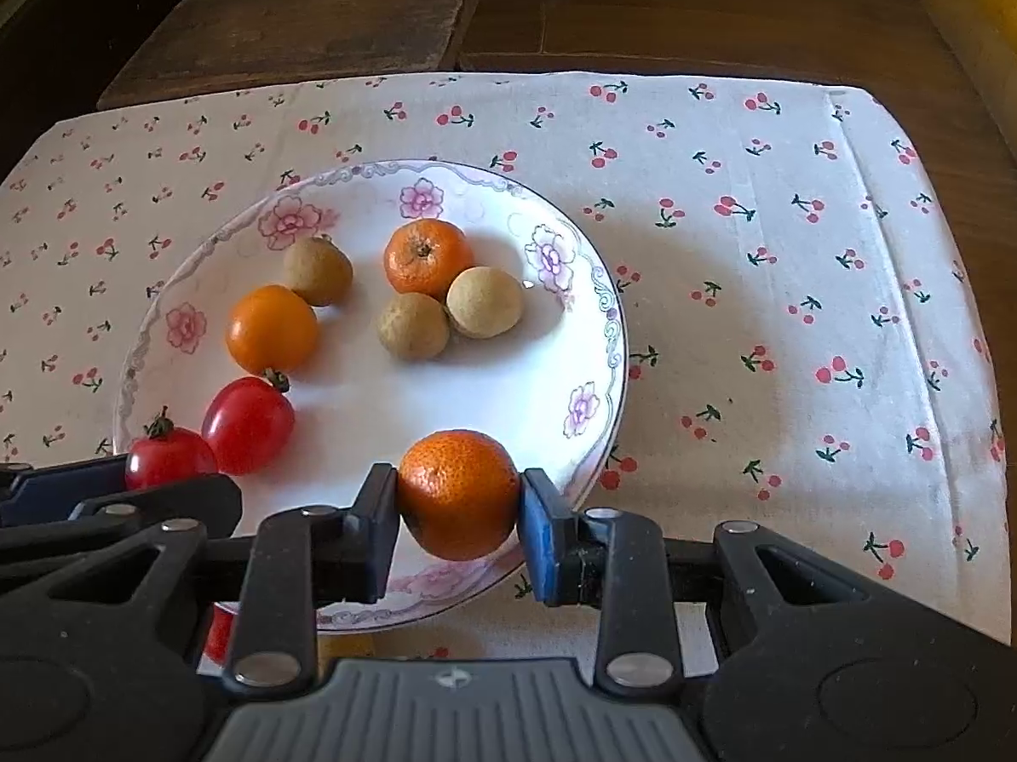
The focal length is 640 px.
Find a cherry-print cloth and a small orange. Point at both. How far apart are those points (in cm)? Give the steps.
Cherry-print cloth: at (787, 272), depth ≈ 23.6 cm
Small orange: at (457, 493), depth ≈ 13.3 cm
Difference across the image ≈ 15.0 cm
Depth difference = 23.6 - 13.3 = 10.3 cm
Total distance = sqrt(difference across the image^2 + depth difference^2) = sqrt(15.0^2 + 10.3^2) = 18.2 cm
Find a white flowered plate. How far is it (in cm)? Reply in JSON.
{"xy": [604, 323], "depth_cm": 20.4}
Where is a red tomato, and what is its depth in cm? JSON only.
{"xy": [248, 425], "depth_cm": 21.0}
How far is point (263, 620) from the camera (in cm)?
6.6
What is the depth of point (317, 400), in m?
0.238
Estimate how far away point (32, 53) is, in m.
0.437
